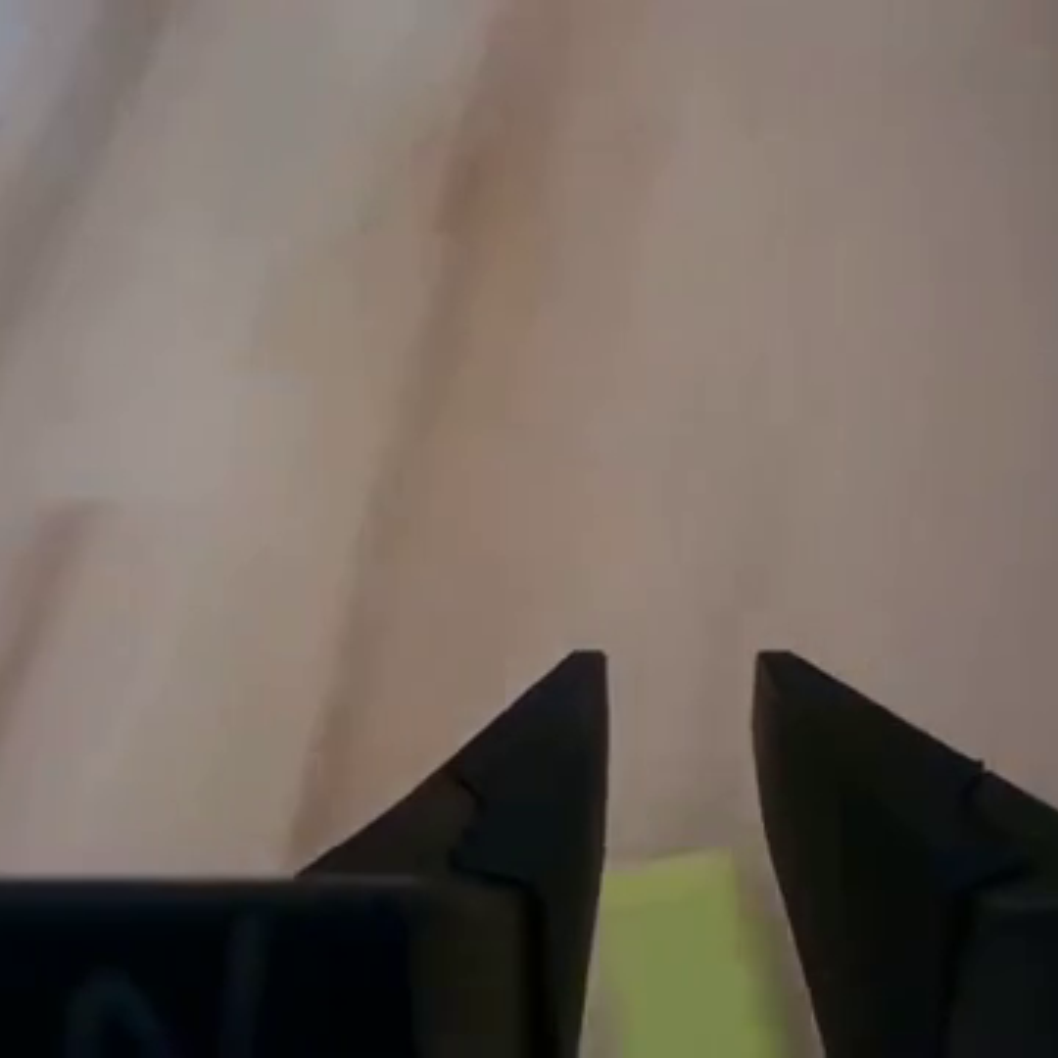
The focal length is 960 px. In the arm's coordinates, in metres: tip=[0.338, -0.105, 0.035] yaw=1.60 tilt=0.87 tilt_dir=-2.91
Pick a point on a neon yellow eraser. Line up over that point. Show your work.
Neon yellow eraser: at (677, 956)
Going straight down, the gripper lands at: (737, 793)
Error right in the image ≈ -0.011 m
Error up in the image ≈ -0.023 m
Image right, in the arm's axes = (cos(yaw), sin(yaw)) = (cos(1.60), sin(1.60)) = (-0.029, 1.000)
Image up, in the arm's axes = (-sin(yaw), cos(yaw)) = (-1.000, -0.029)
Move = error right × image right + error up × image up = -0.011 × (-0.029, 1.000) + (-0.023) × (-1.000, -0.029) = (0.023, -0.010) m
Goal = tip + move = (0.338, -0.105) + (0.023, -0.010) = (0.361, -0.115) m
Distance to move = √(0.023² + (-0.010)²) = 0.025 m
Lined up already (within 0.02 m)? 0.025 ≥ 0.02, so no
